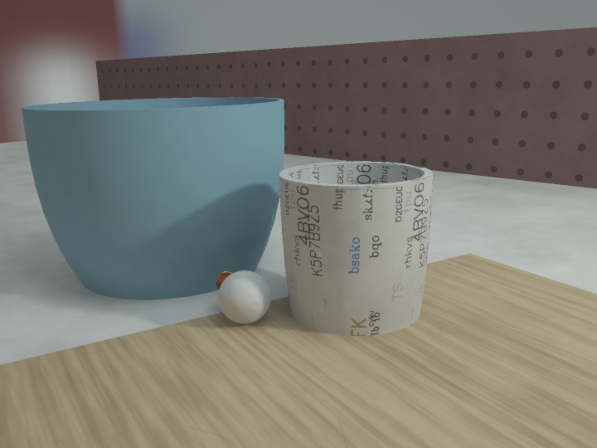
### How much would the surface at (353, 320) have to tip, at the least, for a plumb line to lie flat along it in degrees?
7

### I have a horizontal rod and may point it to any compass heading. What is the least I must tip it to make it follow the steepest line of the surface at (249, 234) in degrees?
76

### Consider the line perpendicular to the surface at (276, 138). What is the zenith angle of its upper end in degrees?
88

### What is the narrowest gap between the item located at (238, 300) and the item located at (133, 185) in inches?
0.8

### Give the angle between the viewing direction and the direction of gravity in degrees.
76

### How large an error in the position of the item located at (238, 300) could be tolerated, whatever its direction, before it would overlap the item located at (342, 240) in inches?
0.5

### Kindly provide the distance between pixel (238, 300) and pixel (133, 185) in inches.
3.7

